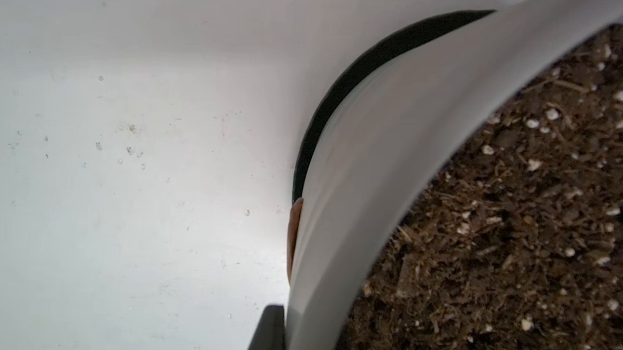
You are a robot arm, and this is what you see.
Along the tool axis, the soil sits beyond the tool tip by 3.9 centimetres.
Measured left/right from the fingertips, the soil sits 11.8 centimetres right.
